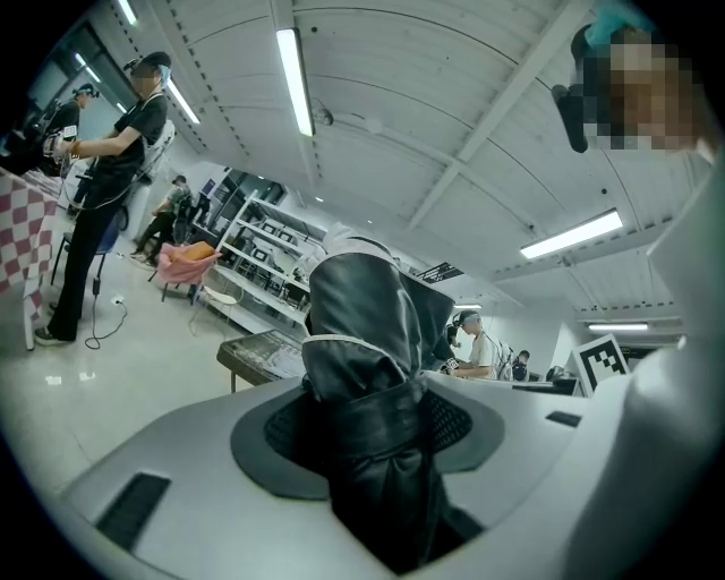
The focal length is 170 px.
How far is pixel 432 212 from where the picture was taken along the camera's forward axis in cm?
242.3

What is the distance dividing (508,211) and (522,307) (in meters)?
2.85

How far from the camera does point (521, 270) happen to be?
7.560ft

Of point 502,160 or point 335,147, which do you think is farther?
point 335,147

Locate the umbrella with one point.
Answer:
(365,361)

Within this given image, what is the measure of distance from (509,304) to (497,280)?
144.8 centimetres

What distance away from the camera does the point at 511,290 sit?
286.7 cm

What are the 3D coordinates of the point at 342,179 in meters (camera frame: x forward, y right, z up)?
(2.627, -0.385, 1.870)

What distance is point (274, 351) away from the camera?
809 mm

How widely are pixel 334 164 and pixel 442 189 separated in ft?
5.59

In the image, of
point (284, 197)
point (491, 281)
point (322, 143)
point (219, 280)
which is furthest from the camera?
point (284, 197)

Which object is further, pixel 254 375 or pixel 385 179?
pixel 385 179

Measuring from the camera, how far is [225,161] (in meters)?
2.87

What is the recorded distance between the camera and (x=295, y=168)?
8.967ft

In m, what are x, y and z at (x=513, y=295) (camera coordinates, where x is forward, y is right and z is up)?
(2.868, 3.046, -0.133)

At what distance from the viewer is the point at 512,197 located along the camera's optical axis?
1401mm

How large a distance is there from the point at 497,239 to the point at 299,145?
10.571 ft

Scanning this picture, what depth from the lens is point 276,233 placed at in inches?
94.45
